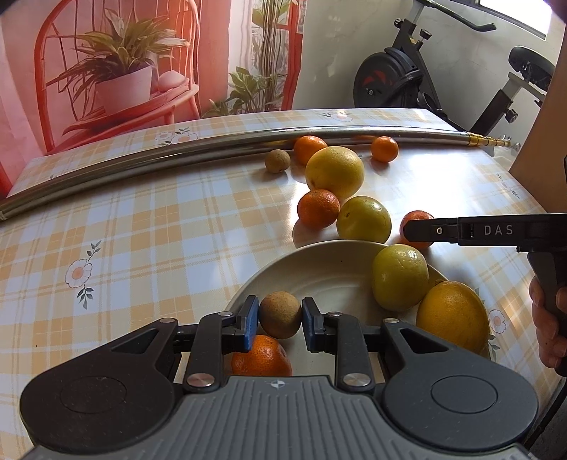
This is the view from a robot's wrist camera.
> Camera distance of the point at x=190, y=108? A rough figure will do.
63 cm
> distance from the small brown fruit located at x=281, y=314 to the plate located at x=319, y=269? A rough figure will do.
7 cm
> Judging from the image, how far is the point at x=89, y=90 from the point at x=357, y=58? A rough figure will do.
143 cm
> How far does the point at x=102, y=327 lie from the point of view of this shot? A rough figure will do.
16 cm
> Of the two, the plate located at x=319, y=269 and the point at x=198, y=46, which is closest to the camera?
the plate located at x=319, y=269
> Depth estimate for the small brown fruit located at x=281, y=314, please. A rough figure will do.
14 cm
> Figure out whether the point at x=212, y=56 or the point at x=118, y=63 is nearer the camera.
the point at x=118, y=63
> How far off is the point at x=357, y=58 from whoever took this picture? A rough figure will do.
124 cm
